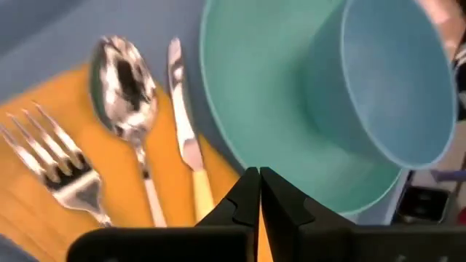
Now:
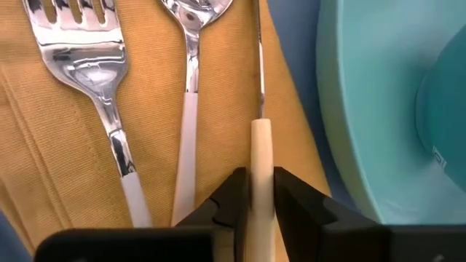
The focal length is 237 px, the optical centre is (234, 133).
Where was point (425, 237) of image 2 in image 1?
on the gripper
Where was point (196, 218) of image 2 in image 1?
on the gripper
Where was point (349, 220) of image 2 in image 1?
on the gripper
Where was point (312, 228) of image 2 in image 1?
on the gripper
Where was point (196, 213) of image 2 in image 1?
on the gripper
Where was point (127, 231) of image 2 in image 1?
on the gripper
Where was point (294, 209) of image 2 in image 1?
on the gripper
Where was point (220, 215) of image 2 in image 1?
on the gripper
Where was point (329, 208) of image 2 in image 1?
on the gripper
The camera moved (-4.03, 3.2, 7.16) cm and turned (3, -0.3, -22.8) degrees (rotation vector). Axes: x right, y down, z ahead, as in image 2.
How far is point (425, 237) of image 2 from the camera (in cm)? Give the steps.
Same point in image 1: it moves with the camera, so can't triangulate
Estimated depth ≈ 3.5 cm
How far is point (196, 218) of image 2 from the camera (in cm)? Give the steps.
Same point in image 1: it moves with the camera, so can't triangulate
Estimated depth ≈ 6.2 cm
